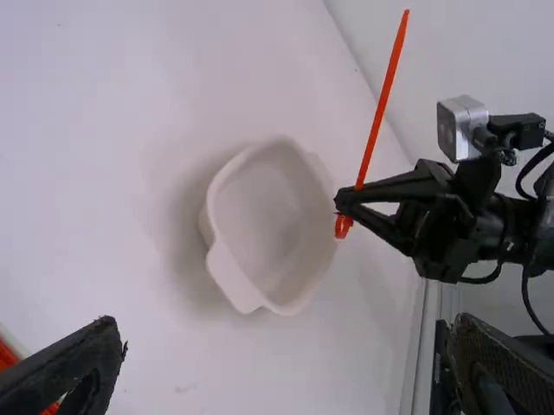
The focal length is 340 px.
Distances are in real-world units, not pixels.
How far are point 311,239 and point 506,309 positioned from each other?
3.036 feet

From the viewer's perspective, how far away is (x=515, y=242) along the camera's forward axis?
0.895 feet

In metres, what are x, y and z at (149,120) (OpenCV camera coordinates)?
(-0.119, -0.079, 0.296)

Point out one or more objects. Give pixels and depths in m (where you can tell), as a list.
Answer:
- tie [380, 113]
- bowl [267, 229]: 0.366 m

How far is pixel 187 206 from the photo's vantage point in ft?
0.975

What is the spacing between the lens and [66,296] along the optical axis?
0.667 ft

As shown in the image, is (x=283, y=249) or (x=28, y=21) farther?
(x=283, y=249)

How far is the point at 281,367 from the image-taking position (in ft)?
1.047

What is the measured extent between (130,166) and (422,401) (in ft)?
1.533

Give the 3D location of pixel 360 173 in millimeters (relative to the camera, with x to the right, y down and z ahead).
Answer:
(64, -32, 285)

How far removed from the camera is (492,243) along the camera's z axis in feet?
0.890

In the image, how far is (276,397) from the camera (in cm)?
30.3

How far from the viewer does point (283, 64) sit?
1.760 ft

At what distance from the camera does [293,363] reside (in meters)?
0.333

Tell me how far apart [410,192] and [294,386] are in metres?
0.213

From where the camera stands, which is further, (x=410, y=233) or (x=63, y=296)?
(x=410, y=233)

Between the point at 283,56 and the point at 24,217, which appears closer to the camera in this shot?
the point at 24,217

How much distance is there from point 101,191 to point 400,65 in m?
0.802
